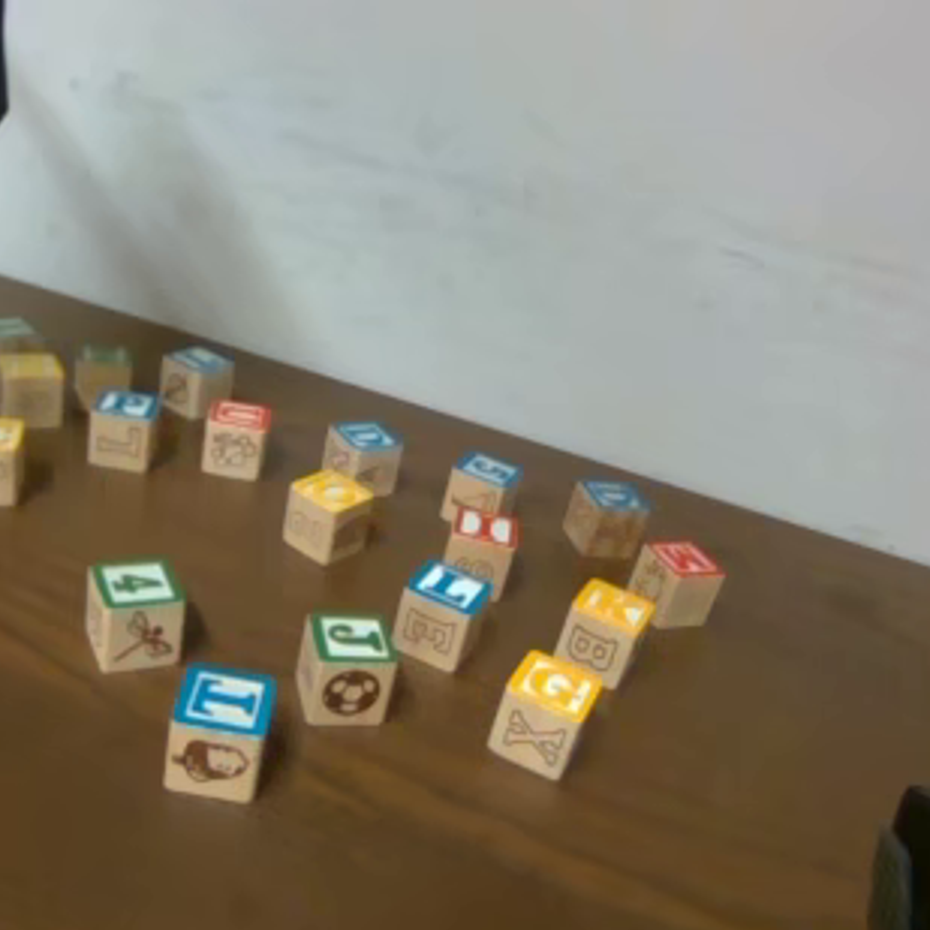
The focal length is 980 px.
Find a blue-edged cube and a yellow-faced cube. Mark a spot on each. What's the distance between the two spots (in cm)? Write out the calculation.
Blue-edged cube: at (221, 711), depth ~ 31.5 cm
Yellow-faced cube: at (549, 696), depth ~ 35.8 cm
Gap across the image ~ 11.4 cm
Depth gap = 35.8 - 31.5 = 4.3 cm
Distance = sqrt(gap across the image**2 + depth gap**2) = sqrt(11.4**2 + 4.3**2) = 12.2 cm
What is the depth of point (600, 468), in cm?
61.9
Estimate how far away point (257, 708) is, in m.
0.319
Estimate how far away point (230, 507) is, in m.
0.489
